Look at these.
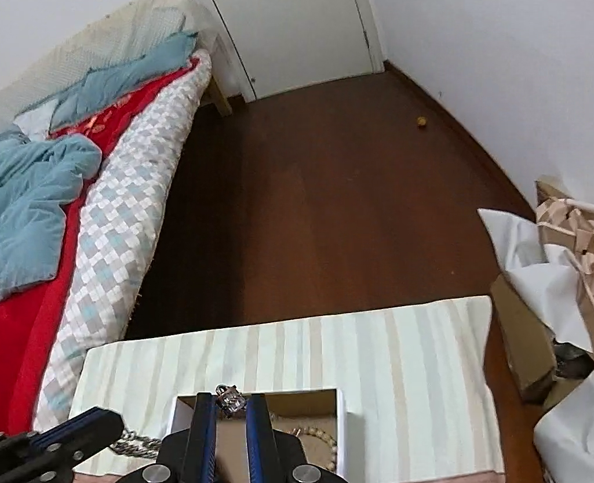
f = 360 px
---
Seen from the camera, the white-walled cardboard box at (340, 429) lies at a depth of 28.6 cm.
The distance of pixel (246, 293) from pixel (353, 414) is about 78.4 cm.
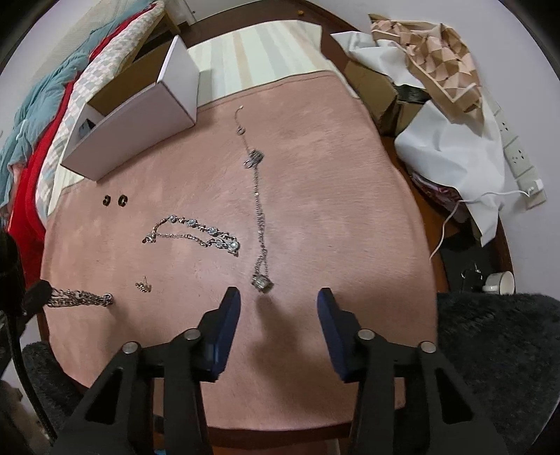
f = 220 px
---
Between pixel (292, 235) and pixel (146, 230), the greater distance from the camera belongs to pixel (146, 230).
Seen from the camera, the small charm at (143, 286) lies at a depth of 17.1 cm.
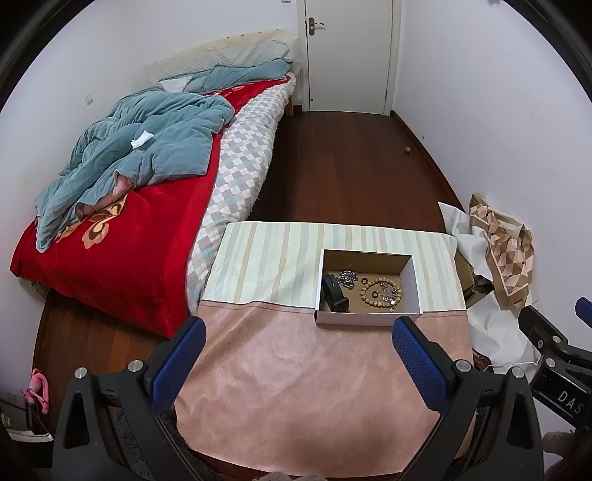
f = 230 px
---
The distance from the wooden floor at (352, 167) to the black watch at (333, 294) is 126.3 cm.
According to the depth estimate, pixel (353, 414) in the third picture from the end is 36.1 cm from the camera.
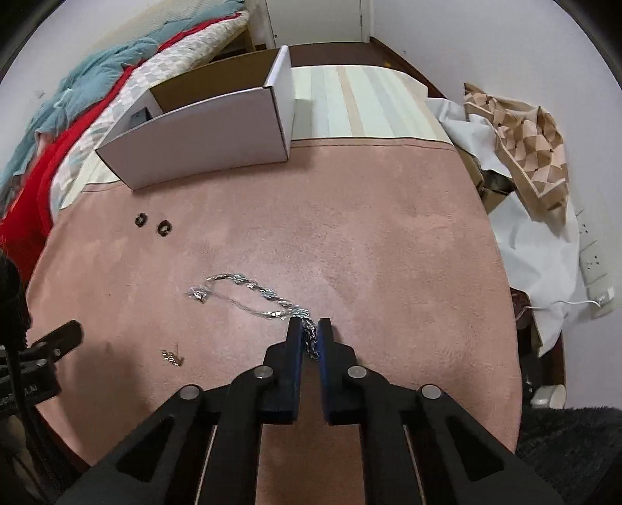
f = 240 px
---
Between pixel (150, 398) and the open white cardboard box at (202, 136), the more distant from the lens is the open white cardboard box at (202, 136).
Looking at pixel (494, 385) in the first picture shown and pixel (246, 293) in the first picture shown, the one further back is pixel (246, 293) in the first picture shown.
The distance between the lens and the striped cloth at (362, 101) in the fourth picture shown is 22.1 cm.
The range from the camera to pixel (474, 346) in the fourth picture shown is 11.6 cm.
